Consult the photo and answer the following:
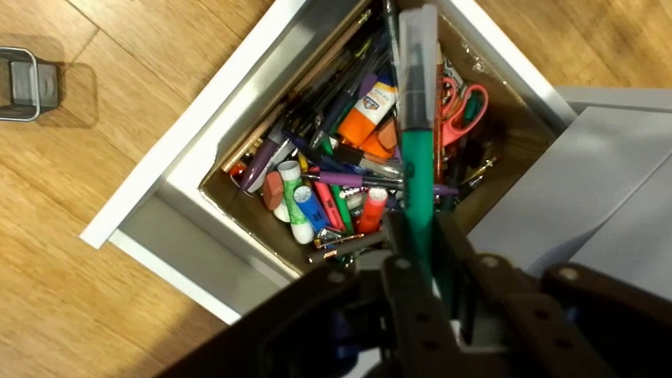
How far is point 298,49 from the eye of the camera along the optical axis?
0.46 meters

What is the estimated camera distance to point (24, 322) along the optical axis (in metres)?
0.84

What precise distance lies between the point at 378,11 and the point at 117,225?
26.9cm

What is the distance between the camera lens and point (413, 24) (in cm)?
16.2

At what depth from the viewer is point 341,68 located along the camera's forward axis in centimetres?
40.0

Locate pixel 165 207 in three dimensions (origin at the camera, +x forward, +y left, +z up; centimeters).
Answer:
(46.2, 16.8, -1.9)

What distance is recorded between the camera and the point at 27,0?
0.72 metres

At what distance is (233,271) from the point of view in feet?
1.49

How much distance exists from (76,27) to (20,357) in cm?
60.3

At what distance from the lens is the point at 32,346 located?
2.817ft

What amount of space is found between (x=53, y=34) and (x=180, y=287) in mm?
576

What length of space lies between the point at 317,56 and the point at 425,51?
0.22 meters

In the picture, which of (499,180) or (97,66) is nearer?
(499,180)

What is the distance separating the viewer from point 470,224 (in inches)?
15.85

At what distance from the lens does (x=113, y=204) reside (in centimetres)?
34.2

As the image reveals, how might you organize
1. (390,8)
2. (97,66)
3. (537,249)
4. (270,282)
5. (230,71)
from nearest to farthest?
1. (537,249)
2. (230,71)
3. (390,8)
4. (270,282)
5. (97,66)

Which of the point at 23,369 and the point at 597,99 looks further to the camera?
the point at 23,369

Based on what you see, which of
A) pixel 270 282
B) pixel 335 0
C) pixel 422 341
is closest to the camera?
pixel 422 341

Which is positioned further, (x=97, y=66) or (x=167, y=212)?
(x=97, y=66)

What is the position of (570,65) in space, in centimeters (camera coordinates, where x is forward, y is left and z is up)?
(83.0, -41.1, 21.8)

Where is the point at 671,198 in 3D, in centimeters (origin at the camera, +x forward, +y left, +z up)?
(23.9, -17.0, -0.5)

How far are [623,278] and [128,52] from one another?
0.76 m

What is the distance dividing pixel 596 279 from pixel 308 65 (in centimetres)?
28.9
